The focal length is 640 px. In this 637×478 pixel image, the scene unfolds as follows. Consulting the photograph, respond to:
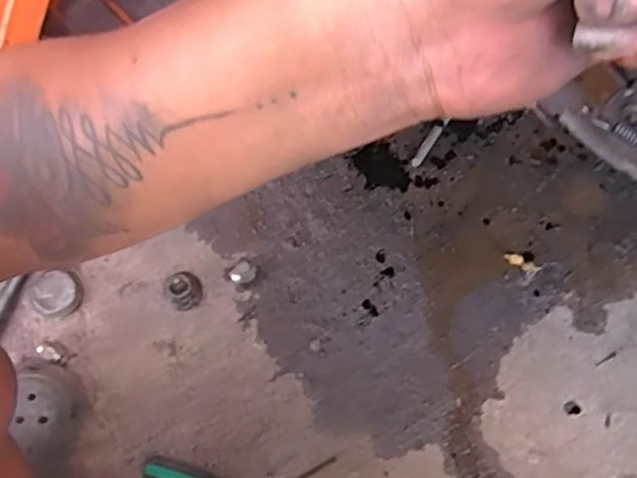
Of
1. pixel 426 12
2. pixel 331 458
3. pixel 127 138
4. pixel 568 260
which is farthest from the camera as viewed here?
pixel 568 260

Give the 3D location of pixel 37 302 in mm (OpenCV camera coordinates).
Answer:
(-294, 67, 673)

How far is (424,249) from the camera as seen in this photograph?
0.701 m

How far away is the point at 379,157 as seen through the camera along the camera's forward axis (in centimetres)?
73.9

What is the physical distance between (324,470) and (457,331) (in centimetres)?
19.4

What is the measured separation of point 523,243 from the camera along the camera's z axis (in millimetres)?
702

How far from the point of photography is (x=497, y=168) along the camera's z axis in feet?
2.424

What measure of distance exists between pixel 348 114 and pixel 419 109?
0.020m

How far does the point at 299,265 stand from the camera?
69.3 cm

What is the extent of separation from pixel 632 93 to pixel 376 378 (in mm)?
447

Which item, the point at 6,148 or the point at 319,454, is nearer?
the point at 6,148

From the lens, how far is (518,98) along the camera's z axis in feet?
0.561

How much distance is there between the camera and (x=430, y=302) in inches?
26.74

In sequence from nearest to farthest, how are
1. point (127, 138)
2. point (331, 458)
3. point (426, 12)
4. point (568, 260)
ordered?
point (426, 12) < point (127, 138) < point (331, 458) < point (568, 260)

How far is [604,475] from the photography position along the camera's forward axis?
62.1cm

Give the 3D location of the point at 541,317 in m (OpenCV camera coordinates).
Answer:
(0.233, 0.082, 0.673)

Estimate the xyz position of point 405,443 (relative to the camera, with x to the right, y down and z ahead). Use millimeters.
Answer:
(85, 199, 626)

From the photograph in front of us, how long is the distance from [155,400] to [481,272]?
36.4 cm

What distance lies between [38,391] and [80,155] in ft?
1.502

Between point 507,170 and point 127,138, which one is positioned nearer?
point 127,138

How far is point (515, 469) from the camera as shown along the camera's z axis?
2.049ft

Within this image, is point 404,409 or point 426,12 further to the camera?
point 404,409

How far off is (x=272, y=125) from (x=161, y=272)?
0.529 metres
